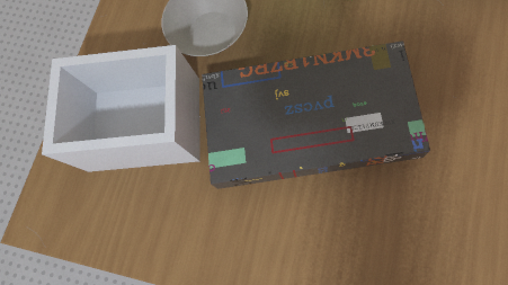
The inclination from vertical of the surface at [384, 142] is 90°.
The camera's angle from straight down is 20°.
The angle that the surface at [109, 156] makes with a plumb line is 0°.
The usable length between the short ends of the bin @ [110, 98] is 3.7in.
